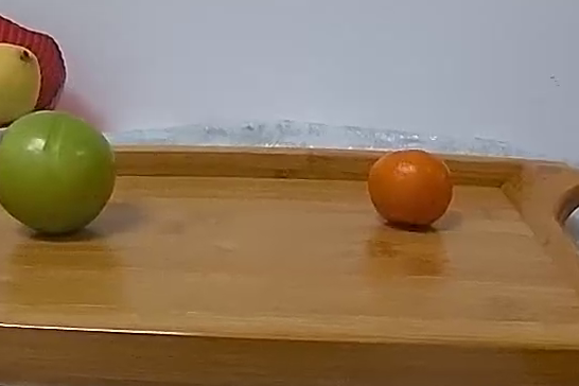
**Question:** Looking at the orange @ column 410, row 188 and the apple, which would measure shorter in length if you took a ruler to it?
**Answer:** the orange

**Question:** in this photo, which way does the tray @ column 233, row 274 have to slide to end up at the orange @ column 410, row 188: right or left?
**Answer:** right

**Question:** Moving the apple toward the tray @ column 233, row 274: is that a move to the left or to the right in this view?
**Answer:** right

